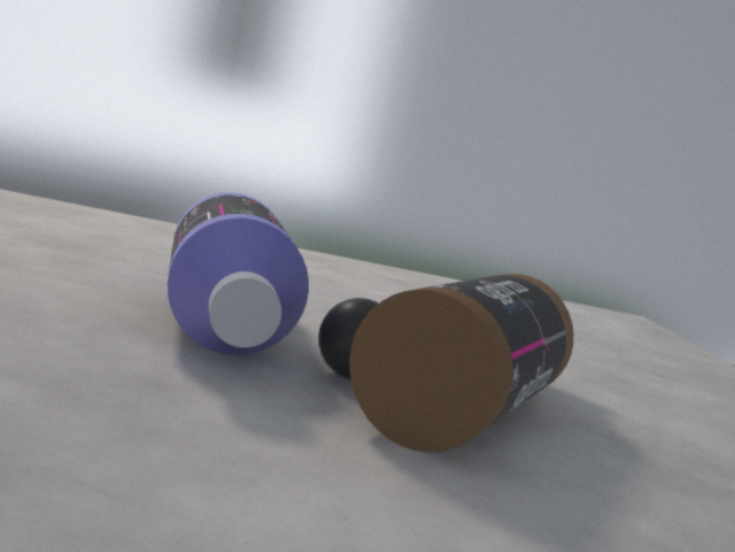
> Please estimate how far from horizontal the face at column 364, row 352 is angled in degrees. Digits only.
90
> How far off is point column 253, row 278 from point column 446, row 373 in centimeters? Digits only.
9.0
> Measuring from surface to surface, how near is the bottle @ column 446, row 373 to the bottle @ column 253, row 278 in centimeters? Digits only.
3.5
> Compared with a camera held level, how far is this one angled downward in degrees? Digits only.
9
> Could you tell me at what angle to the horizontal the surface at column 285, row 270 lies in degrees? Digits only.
58
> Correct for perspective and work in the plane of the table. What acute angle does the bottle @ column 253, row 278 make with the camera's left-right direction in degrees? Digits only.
78
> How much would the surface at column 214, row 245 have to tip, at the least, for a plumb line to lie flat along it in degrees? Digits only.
41
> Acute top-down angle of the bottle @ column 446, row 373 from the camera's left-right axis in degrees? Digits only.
63
